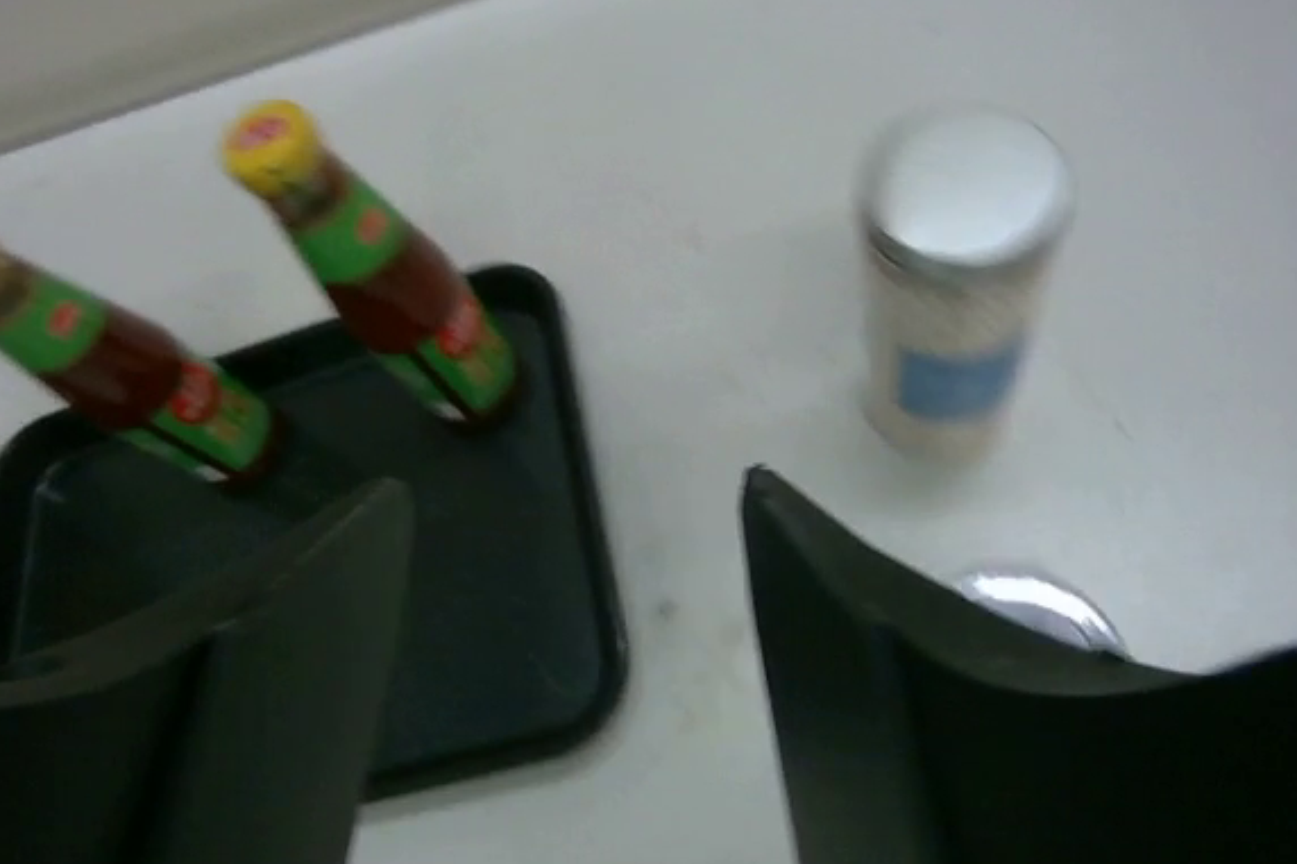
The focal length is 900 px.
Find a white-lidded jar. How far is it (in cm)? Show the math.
Location: (969, 184)
Edges: (867, 283), (1041, 283)
Size in pixels = 1041 − 867 = 174 px
Physical size ≈ 5.1 cm
Distance = focal length × physical size ÷ size in pixels = 900 × 5.1 ÷ 174 = 26.4 cm
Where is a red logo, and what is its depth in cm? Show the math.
Location: (198, 395)
Edges: (187, 423), (207, 368)
Size in pixels = √((207 − 187)² + (423 − 368)²) = 59 px
Physical size ≈ 2.7 cm
Distance = focal length × physical size ÷ size in pixels = 900 × 2.7 ÷ 59 = 41.2 cm
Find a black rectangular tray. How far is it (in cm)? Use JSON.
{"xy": [515, 654], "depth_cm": 38.5}
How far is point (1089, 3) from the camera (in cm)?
45.8
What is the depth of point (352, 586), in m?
0.120
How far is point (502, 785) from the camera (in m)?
0.365
